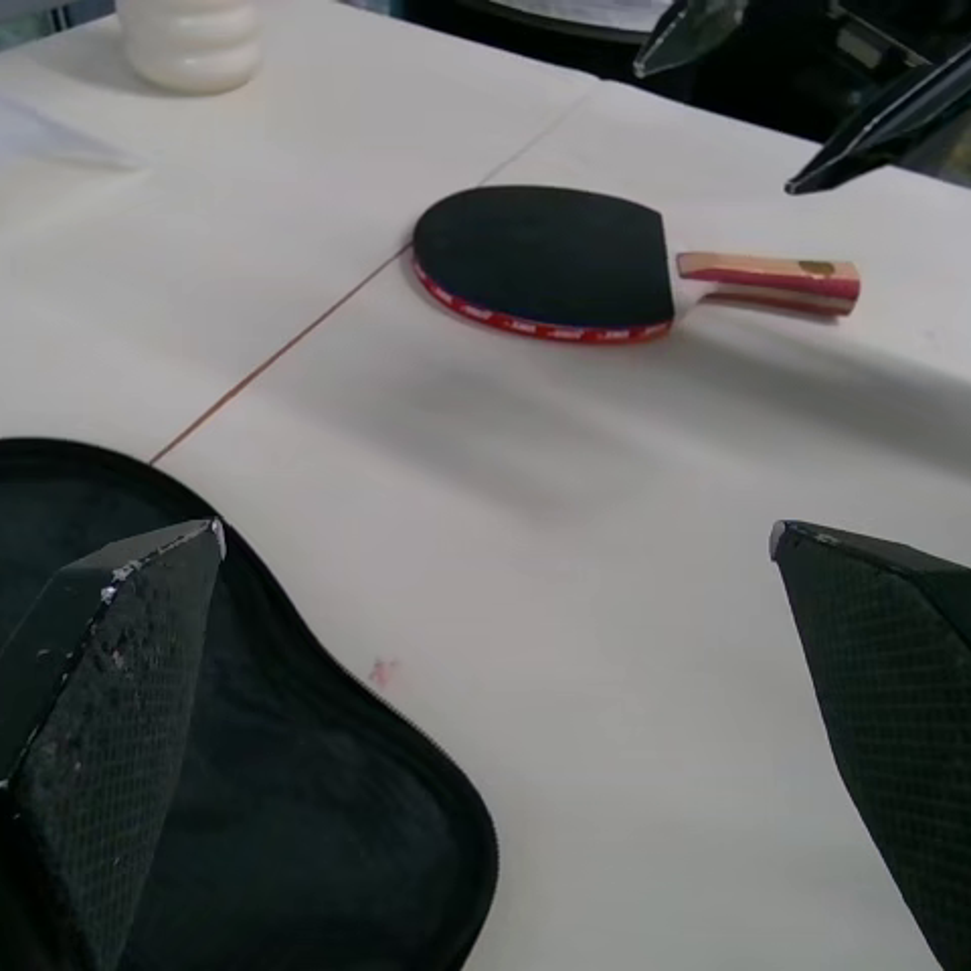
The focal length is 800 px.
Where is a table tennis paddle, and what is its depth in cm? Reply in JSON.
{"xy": [539, 261], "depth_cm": 43.5}
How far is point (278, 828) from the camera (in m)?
0.227
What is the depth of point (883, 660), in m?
0.077
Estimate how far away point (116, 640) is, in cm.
7.1
